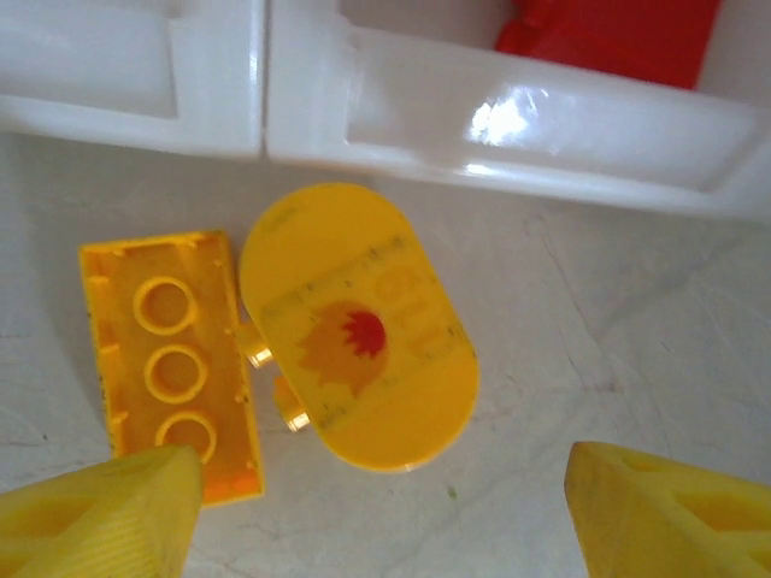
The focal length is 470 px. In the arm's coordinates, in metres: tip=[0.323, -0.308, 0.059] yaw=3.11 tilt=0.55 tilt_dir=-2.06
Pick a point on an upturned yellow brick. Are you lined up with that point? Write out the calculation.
Upturned yellow brick: pixel (169, 361)
Where the gripper would land: (374, 460)
Error right in the image: about -0.044 m
Error up in the image: about 0.020 m
Image right, in the arm's axes = (cos(yaw), sin(yaw)) = (cos(3.11), sin(3.11)) = (-1.000, 0.032)
Image up, in the arm's axes = (-sin(yaw), cos(yaw)) = (-0.032, -1.000)
Move = error right * image right + error up * image up = -0.044 * (-1.000, 0.032) + 0.020 * (-0.032, -1.000) = (0.043, -0.021) m
Target = tip + move = (0.323, -0.308) + (0.043, -0.021) = (0.366, -0.329) m
Distance to move = sqrt(0.043^2 + (-0.021)^2) = 0.048 m
Lined up (within 0.02 m)? 0.048 >= 0.02, so no
